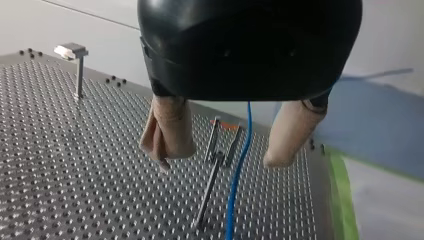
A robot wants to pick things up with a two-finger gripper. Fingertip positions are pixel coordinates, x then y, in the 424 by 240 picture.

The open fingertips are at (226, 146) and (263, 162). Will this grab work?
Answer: No

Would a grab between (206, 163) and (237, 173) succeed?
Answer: No

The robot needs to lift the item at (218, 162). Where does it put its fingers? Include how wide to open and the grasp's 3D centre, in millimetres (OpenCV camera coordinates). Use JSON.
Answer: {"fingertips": [[196, 140], [223, 150]], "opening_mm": 36, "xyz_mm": [-6, 19, 371]}

